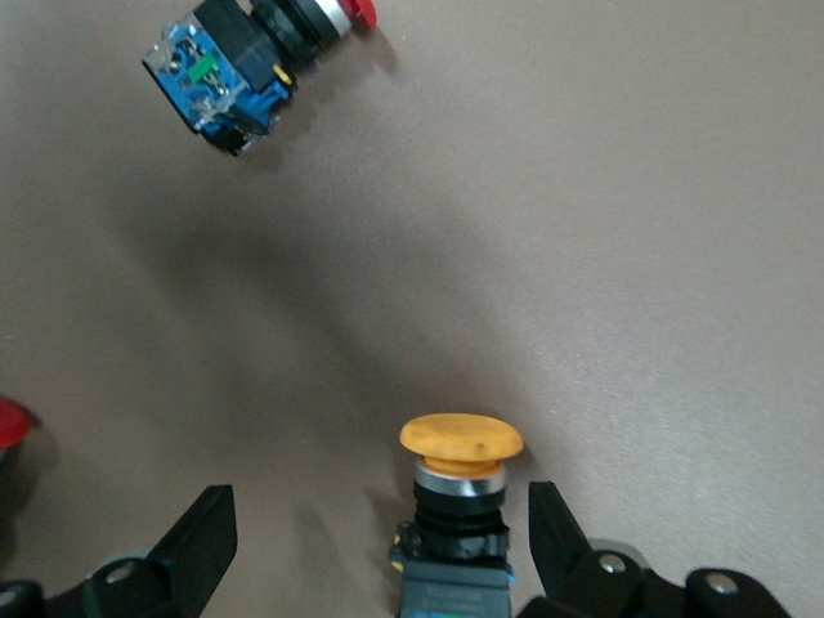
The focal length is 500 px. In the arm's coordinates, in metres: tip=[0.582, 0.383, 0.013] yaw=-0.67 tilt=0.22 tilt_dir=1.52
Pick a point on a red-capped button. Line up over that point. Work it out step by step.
Red-capped button: pixel (16, 421)
Going straight down, the gripper lands at: (389, 479)
Offset right in the image ≈ -0.142 m
Offset up in the image ≈ 0.021 m
Image right, in the arm's axes = (cos(yaw), sin(yaw)) = (cos(-0.67), sin(-0.67)) = (0.784, -0.621)
Image up, in the arm's axes = (-sin(yaw), cos(yaw)) = (0.621, 0.784)
Move = offset right * image right + offset up * image up = -0.142 * (0.784, -0.621) + 0.021 * (0.621, 0.784) = (-0.098, 0.105) m
Goal = tip + move = (0.582, 0.383) + (-0.098, 0.105) = (0.484, 0.488) m
Distance to move = sqrt((-0.098)^2 + 0.105^2) = 0.144 m
Already lined up (within 0.02 m)? 0.144 >= 0.02, so no
